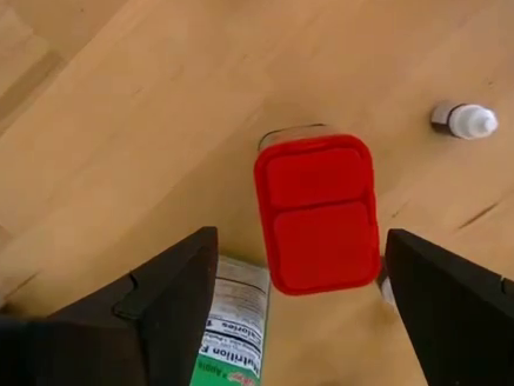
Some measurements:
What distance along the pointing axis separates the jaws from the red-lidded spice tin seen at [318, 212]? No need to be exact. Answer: about 0.04 m
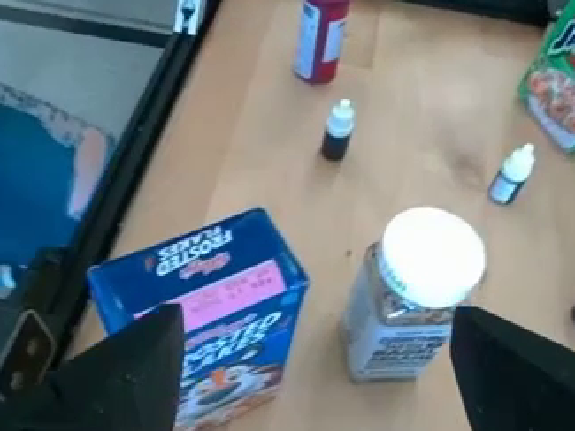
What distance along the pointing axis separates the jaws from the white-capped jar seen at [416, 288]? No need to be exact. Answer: about 0.12 m
